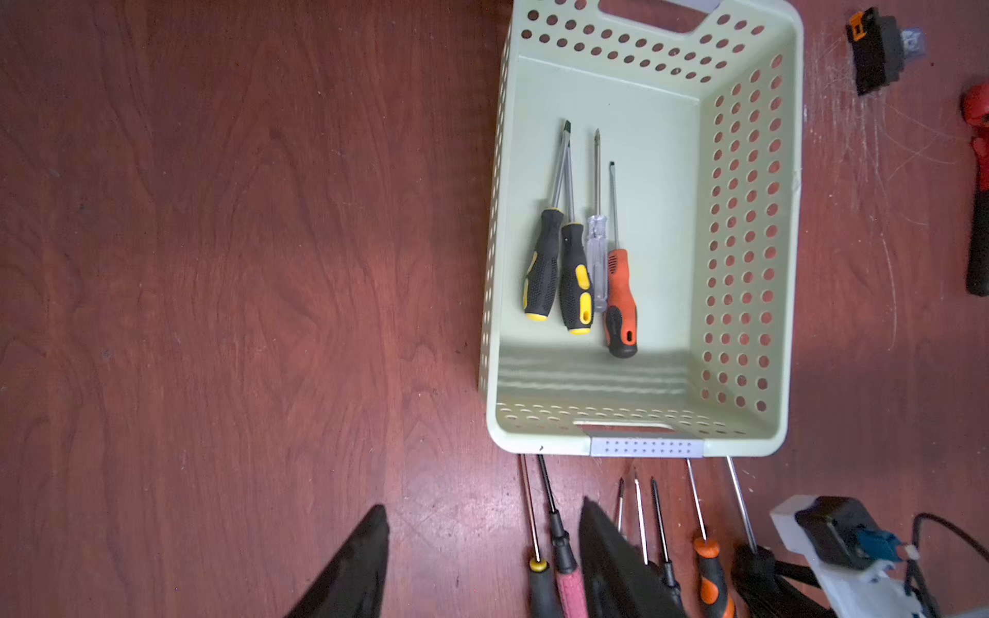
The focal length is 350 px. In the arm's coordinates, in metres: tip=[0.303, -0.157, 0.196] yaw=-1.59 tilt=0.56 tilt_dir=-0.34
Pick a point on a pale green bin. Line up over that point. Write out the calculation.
Pale green bin: pixel (743, 240)
Spot straight below the gripper: (443, 396)
Gap right in the image ≈ 0.237 m
Gap up in the image ≈ 0.116 m
Image right, in the arm's axes = (cos(yaw), sin(yaw)) = (cos(-1.59), sin(-1.59)) = (-0.019, -1.000)
Image up, in the arm's axes = (-sin(yaw), cos(yaw)) = (1.000, -0.019)
Move = gap right × image right + gap up × image up = 0.237 × (-0.019, -1.000) + 0.116 × (1.000, -0.019) = (0.111, -0.239) m
New position = tip + move = (0.303, -0.157) + (0.111, -0.239) = (0.414, -0.396) m
Distance to move = √(0.111² + (-0.239)²) = 0.264 m
Lined up before moving (within 0.02 m)? 0.264 ≥ 0.02, so no
